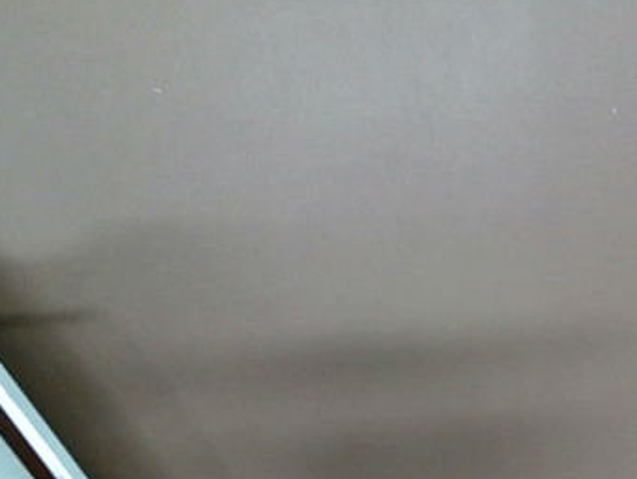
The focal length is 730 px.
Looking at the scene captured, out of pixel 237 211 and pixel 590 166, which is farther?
pixel 237 211

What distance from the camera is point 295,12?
54.4 cm

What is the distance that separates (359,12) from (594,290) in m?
0.269

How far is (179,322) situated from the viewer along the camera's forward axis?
22.98 inches

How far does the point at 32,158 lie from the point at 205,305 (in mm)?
163

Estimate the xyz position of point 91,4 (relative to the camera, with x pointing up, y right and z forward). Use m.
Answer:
(0.164, -0.157, 0.563)

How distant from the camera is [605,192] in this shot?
1.736ft

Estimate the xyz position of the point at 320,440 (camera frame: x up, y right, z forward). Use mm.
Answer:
(-162, 1, 582)

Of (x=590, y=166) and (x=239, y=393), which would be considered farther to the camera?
(x=239, y=393)

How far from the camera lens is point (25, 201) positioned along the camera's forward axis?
0.587m

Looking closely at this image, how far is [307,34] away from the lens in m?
0.545

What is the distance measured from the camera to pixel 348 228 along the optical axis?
55.8cm

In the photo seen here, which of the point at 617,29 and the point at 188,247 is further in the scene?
the point at 188,247

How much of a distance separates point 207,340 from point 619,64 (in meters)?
0.373

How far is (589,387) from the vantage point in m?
0.548

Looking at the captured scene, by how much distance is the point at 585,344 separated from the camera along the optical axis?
21.44 inches

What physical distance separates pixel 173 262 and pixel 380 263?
6.18 inches

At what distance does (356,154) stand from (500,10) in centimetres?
14.6

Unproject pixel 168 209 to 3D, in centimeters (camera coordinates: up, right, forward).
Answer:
(2.1, -11.0, 57.4)

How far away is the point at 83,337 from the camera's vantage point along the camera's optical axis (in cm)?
59.5

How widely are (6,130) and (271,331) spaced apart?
0.241m
